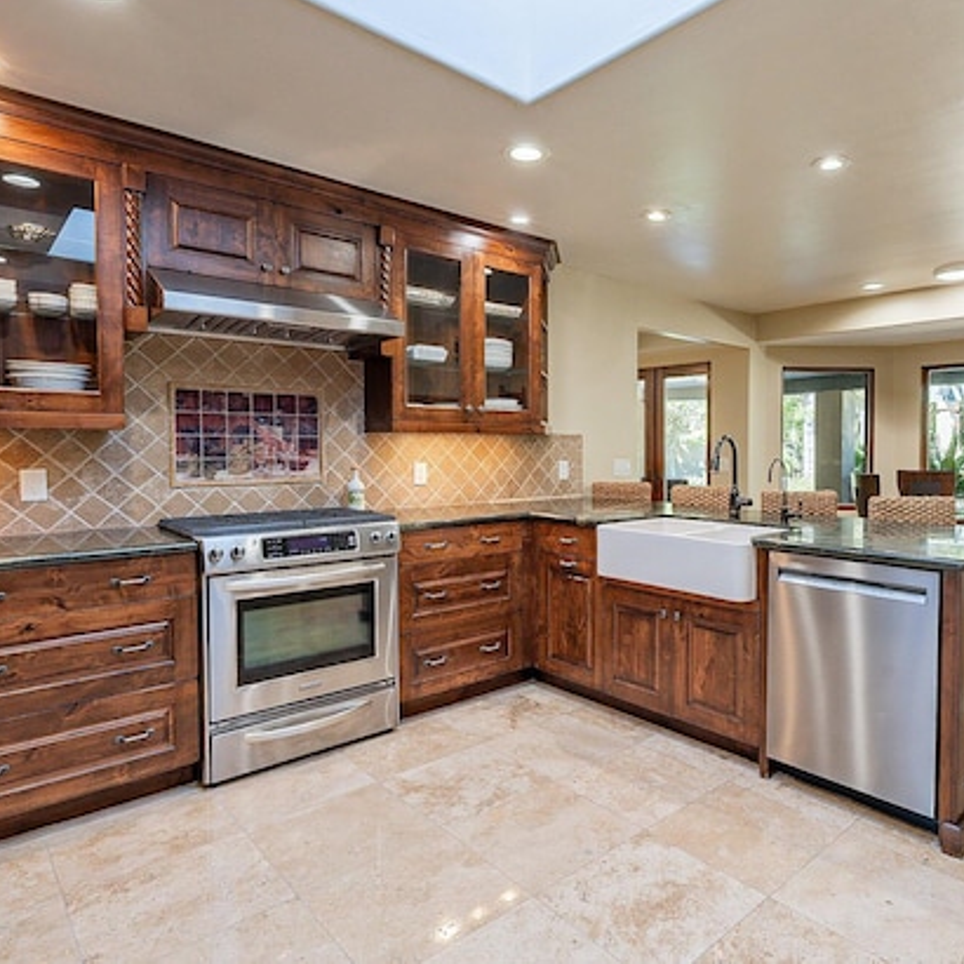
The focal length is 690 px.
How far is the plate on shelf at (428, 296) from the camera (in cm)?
342.8
